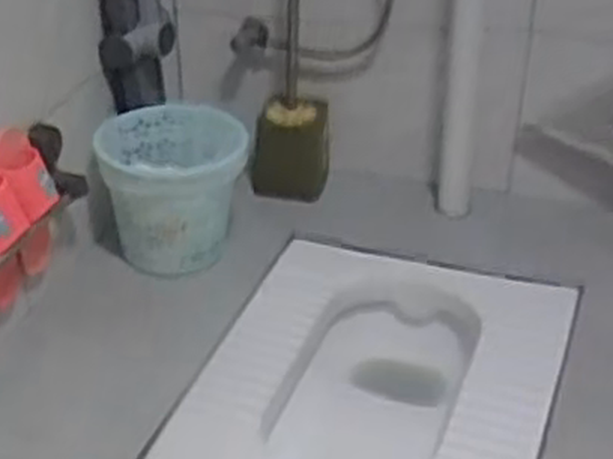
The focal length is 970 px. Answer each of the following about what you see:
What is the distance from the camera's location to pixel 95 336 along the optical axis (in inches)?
52.26

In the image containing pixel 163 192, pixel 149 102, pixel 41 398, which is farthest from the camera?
pixel 149 102

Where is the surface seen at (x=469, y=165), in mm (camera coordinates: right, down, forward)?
(248, -100, 1652)

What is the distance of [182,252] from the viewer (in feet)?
4.79

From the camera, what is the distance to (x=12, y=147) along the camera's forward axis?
1.24 m

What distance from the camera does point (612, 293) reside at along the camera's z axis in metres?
1.52

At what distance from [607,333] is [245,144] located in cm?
56.5

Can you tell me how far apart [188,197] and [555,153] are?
0.58 m

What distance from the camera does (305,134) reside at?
1663 mm

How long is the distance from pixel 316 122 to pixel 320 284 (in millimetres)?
261

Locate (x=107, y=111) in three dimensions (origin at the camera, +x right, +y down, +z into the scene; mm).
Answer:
(-317, -188, 1526)

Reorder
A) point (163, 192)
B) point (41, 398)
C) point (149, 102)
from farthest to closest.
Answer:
point (149, 102) → point (163, 192) → point (41, 398)

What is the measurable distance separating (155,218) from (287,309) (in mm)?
237

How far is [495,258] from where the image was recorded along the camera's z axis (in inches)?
62.00

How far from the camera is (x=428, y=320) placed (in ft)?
5.04

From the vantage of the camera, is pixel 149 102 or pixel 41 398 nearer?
pixel 41 398

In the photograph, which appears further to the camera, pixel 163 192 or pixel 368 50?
pixel 368 50

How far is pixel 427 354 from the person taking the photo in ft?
4.92

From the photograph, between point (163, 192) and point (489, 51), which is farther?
point (489, 51)

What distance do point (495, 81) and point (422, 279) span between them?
1.083 ft

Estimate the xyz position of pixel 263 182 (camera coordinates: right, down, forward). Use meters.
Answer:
(-0.083, -0.085, 1.793)

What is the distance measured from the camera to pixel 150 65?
60.15 inches

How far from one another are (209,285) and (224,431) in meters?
0.25
